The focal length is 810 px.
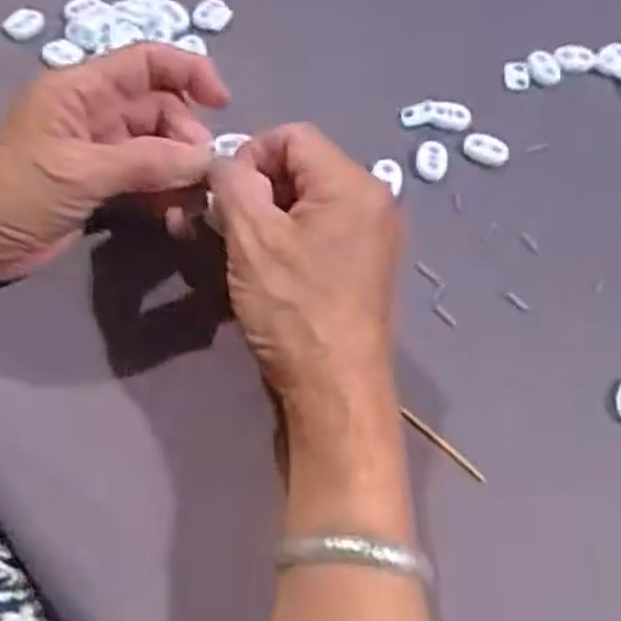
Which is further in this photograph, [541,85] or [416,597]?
[541,85]

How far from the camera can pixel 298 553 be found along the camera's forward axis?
270mm

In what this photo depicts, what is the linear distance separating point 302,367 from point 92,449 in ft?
0.342

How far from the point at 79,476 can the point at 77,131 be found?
0.463 ft

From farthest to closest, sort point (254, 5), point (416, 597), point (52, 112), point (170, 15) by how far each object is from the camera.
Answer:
point (254, 5) → point (170, 15) → point (52, 112) → point (416, 597)

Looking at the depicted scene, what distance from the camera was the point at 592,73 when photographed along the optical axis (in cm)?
47.1

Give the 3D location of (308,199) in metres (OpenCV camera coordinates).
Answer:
(-0.001, -0.042, 0.306)

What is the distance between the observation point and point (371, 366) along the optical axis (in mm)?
291

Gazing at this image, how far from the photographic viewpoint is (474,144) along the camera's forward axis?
0.425 meters

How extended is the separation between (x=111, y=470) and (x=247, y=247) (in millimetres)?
108

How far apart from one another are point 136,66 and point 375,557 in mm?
221

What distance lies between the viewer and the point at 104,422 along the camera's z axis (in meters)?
0.329

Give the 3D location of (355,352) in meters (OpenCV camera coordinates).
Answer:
(0.015, 0.014, 0.281)

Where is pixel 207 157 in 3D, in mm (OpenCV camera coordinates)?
(-43, -64, 332)

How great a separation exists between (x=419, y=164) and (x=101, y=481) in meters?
0.222

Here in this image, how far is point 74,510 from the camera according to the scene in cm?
32.0

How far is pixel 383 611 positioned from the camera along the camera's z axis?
0.865 ft

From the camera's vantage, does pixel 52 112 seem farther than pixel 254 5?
No

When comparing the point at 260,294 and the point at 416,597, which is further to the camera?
the point at 260,294

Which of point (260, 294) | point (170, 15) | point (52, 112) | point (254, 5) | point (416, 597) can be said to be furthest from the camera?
point (254, 5)

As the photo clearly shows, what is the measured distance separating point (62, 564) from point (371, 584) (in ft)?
0.421

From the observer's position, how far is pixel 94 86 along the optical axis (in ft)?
1.053

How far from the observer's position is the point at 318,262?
0.290 m
